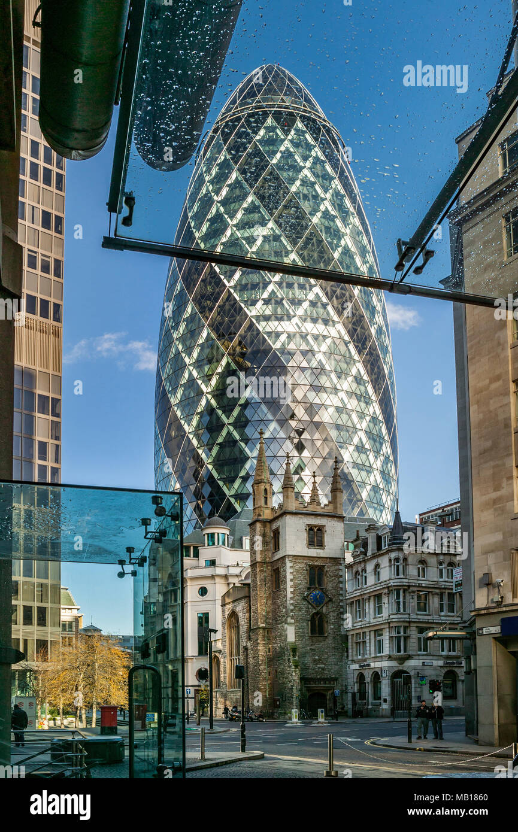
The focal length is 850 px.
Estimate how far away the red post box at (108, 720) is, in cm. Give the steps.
Edge pixels: (109, 705), (109, 735)
Actual size ≈ 32.5 cm
Apparent size = 735 − 705 = 30 px
Depth = focal length × actual size ÷ apparent size = 850 × 32.5 ÷ 30 = 920.8 cm
